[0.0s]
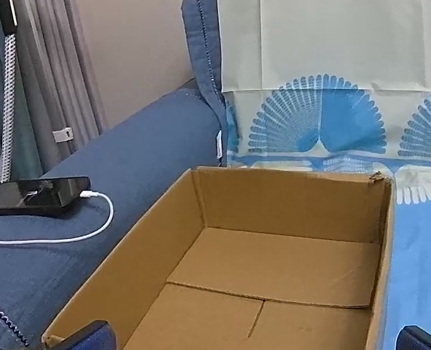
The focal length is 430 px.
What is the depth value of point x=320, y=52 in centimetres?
about 77.6 centimeters
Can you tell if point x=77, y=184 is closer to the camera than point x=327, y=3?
yes
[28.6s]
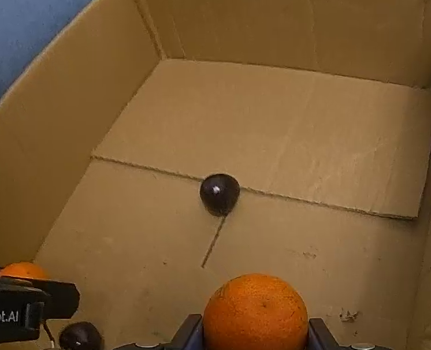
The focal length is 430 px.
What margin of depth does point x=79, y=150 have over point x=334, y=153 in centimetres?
about 4.5 centimeters
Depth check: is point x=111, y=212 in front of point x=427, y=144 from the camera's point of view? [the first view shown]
yes
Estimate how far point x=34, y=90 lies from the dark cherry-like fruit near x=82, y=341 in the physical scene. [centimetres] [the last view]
about 17.8 centimeters
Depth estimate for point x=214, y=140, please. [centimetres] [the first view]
about 83.2 centimeters
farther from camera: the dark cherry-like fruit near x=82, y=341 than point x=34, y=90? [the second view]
no
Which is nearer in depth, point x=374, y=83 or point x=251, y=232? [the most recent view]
point x=251, y=232
